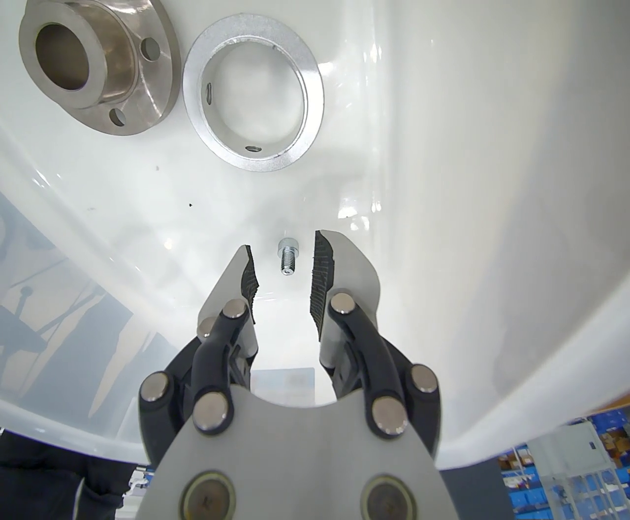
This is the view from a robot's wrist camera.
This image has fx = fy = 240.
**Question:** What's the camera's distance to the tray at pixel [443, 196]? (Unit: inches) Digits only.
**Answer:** 4.7

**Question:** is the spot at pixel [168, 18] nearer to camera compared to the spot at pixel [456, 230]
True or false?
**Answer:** true

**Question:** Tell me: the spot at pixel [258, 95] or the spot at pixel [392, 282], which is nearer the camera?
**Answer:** spot at pixel [258, 95]

